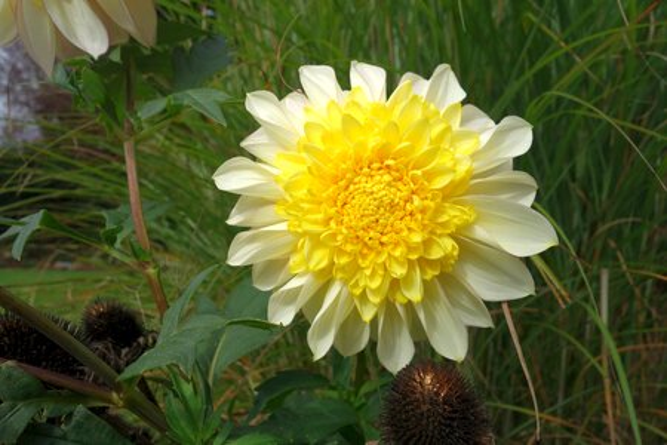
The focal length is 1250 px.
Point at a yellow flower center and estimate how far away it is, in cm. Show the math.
Position in the image: (377, 195)
Endpoints: (362, 316), (406, 82)
Apparent size = sqrt((406 - 362)^2 + (316 - 82)^2) = 238 px
Real size ≈ 8.4 cm
Depth = focal length * real size / apparent size = 1250 * 8.4 / 238 = 44.1 cm
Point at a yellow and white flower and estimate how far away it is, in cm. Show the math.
Position in the image: (383, 211)
Endpoints: (229, 160), (537, 252)
Apparent size = sqrt((537 - 229)^2 + (252 - 160)^2) = 321 px
Real size ≈ 11.4 cm
Depth = focal length * real size / apparent size = 1250 * 11.4 / 321 = 44.4 cm
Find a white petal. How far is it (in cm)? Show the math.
Position in the image: (512, 226)
Endpoints: (457, 200), (555, 245)
Apparent size = sqrt((555 - 457)^2 + (245 - 200)^2) = 108 px
Real size ≈ 3.7 cm
Depth = focal length * real size / apparent size = 1250 * 3.7 / 108 = 42.8 cm
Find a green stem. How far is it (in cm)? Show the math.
Position in the image: (135, 193)
Endpoints: (126, 63), (162, 315)
Apparent size = sqrt((162 - 126)^2 + (315 - 63)^2) = 255 px
Real size ≈ 9.8 cm
Depth = focal length * real size / apparent size = 1250 * 9.8 / 255 = 48.0 cm
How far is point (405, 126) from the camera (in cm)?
44.5
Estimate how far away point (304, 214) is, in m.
0.44
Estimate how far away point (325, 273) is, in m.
0.44
